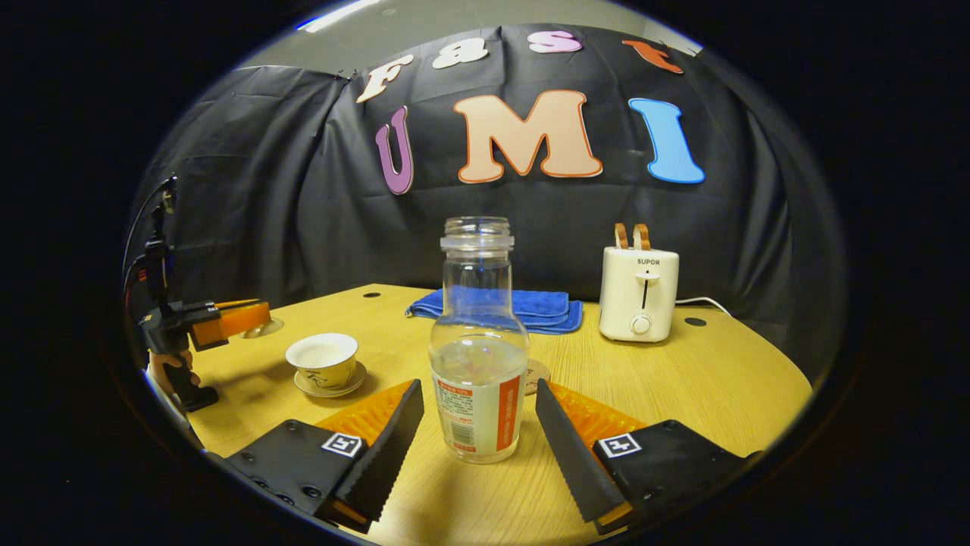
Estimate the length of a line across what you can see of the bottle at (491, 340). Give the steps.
Physical span ≈ 4.6 cm
Edges: (430, 340), (528, 340)
Span in pixels = 528 − 430 = 98 px
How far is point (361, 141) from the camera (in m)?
0.581
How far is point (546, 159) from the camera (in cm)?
45.8
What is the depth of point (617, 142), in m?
0.388
